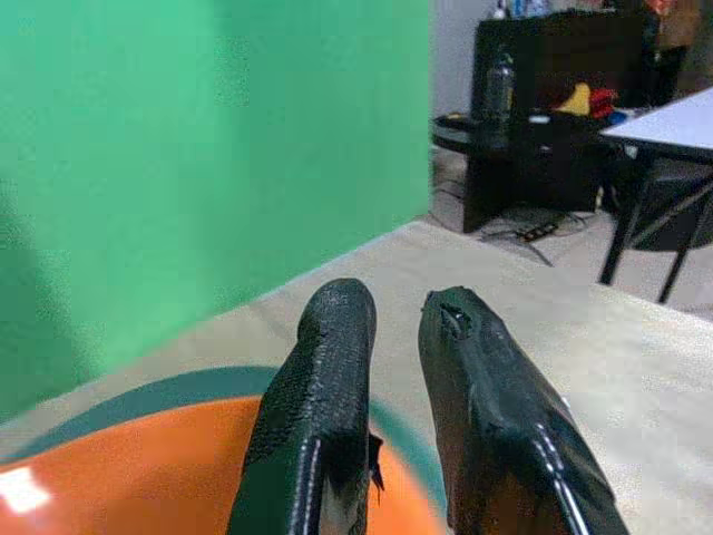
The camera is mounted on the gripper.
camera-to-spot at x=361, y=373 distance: 69 millimetres
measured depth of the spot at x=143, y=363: 359 millimetres
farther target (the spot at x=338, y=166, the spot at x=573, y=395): the spot at x=338, y=166
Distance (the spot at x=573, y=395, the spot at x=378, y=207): 263 millimetres
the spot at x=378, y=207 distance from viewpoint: 480 millimetres
